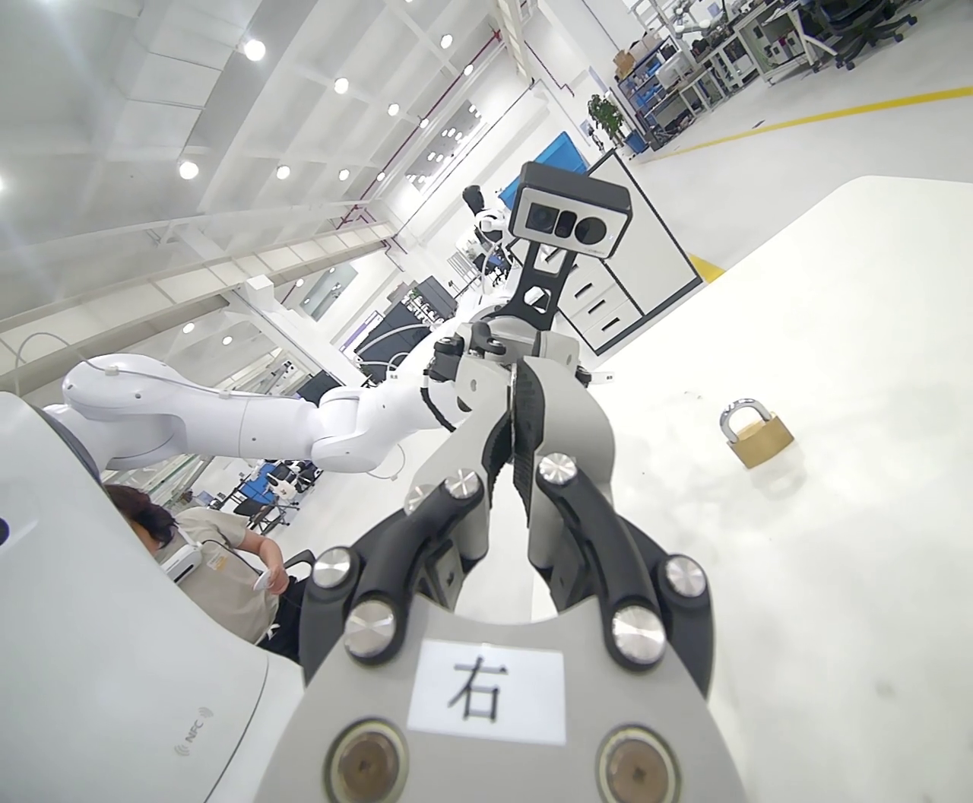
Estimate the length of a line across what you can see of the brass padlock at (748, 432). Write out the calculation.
Physical span ~ 4.1 cm
Edge pixels: (730, 447), (772, 414)
Span in the image = sqrt((772 - 730)**2 + (447 - 414)**2) = 53 px
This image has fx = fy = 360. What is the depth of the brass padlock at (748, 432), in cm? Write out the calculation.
Distance from the camera = focal length * physical span / span in the image = 360 * 4.1 / 53 = 27.8 cm
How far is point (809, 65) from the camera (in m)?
3.441
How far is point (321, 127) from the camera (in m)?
4.511
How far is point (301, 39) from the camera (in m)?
3.269
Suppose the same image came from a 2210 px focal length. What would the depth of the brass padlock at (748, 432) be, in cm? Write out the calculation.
Distance from the camera = focal length * physical span / span in the image = 2210 * 4.1 / 53 = 171.0 cm
